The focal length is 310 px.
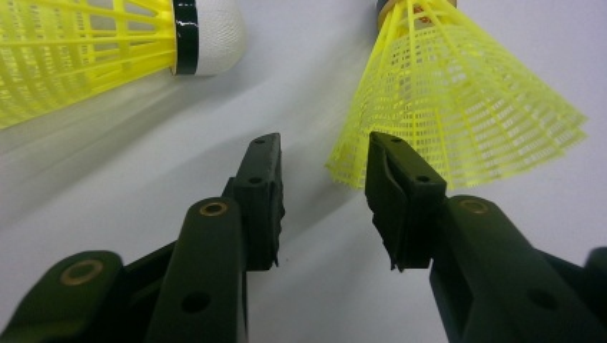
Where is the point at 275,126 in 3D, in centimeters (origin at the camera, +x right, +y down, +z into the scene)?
(-1.1, -1.7, 11.7)

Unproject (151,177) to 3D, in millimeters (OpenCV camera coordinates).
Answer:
(-53, 2, 108)

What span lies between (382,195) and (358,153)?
0.032 metres

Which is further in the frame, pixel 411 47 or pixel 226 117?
pixel 226 117

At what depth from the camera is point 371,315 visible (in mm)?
118

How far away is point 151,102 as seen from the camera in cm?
10.9

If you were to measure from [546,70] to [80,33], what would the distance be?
17.9 centimetres

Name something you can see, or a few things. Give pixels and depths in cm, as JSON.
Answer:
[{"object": "yellow shuttlecock", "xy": [457, 107], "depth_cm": 10.7}]

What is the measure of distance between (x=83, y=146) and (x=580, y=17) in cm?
22.1

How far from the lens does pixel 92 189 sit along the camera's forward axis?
4.09 inches

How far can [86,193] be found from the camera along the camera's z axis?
10.4 cm

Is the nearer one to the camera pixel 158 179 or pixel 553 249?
pixel 158 179

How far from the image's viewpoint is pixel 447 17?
96mm

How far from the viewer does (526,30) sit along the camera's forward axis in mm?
141

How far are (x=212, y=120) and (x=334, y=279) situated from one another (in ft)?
0.243

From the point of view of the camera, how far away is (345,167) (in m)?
0.118

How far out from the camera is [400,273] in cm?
12.2

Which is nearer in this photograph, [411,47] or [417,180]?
[417,180]
